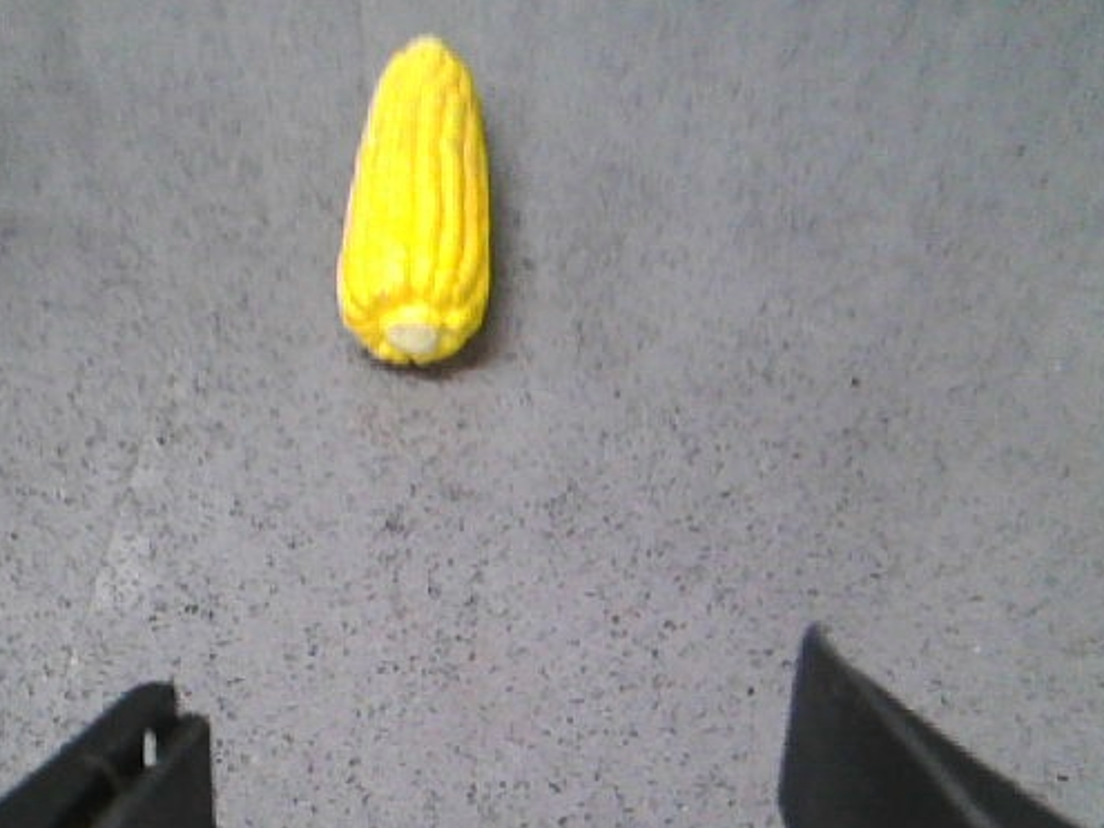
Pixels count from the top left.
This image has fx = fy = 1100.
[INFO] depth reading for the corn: 0.35 meters
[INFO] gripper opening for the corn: 0.05 meters
